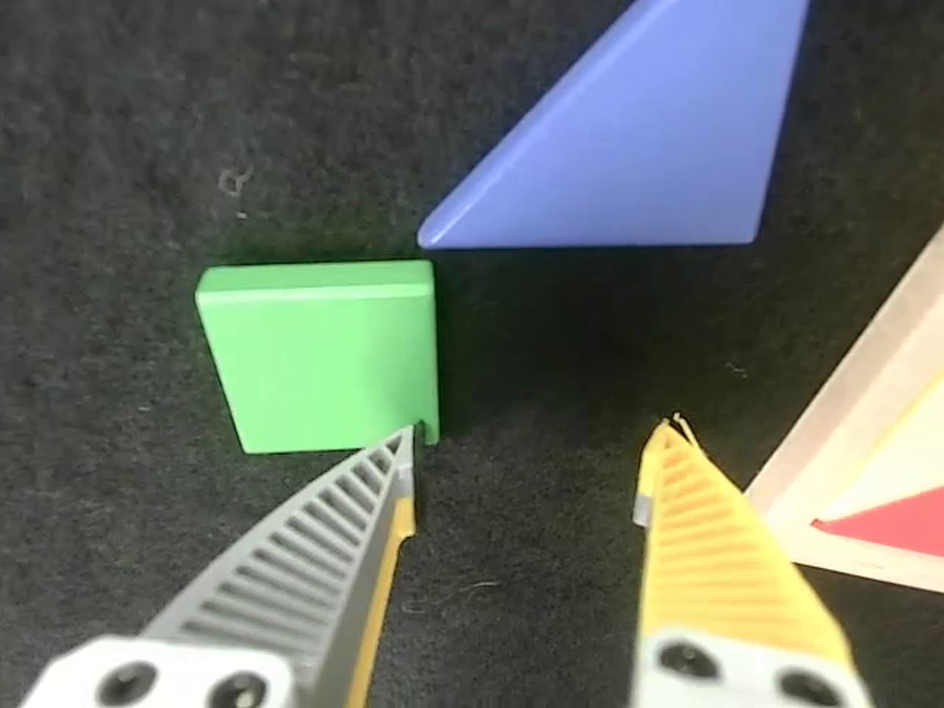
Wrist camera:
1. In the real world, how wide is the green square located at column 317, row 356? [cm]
Around 3.6 centimetres across.
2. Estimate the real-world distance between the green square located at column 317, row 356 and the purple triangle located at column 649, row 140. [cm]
I get 5.9 centimetres.
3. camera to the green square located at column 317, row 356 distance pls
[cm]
Around 10.8 centimetres.
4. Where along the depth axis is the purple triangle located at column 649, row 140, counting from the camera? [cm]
8.8 centimetres or so.
